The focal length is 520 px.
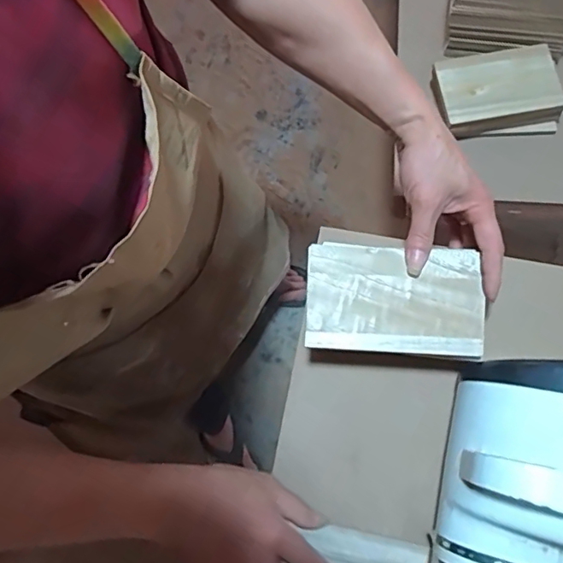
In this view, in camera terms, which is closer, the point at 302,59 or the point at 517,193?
the point at 302,59

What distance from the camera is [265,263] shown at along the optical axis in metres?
1.045

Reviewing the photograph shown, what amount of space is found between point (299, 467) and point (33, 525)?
232 mm

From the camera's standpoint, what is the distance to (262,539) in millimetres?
456

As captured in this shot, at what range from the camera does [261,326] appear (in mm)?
1396

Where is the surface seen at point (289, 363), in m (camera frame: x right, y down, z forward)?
(0.026, 0.215, 1.394)

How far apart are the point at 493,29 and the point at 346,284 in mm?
477

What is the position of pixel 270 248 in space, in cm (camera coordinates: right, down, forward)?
(-1.8, -6.9, 103.1)

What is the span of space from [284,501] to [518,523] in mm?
206

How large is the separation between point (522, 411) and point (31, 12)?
411 millimetres

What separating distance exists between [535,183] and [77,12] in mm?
649

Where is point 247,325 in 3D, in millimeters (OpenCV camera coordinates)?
(-69, 90, 1123)

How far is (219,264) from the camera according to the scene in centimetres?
66.6

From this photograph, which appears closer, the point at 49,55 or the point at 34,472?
the point at 49,55

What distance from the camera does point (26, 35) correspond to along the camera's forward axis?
0.220 metres

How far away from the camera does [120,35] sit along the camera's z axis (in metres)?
0.263

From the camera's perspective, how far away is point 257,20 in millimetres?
427

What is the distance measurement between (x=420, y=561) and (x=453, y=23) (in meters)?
0.667

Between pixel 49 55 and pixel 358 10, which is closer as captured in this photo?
pixel 49 55

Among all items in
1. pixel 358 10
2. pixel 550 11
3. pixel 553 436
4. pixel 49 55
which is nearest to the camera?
pixel 49 55

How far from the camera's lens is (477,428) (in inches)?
16.91

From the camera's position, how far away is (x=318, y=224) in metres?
1.488

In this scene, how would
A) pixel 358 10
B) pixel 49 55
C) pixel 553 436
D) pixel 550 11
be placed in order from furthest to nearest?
pixel 550 11 → pixel 358 10 → pixel 553 436 → pixel 49 55
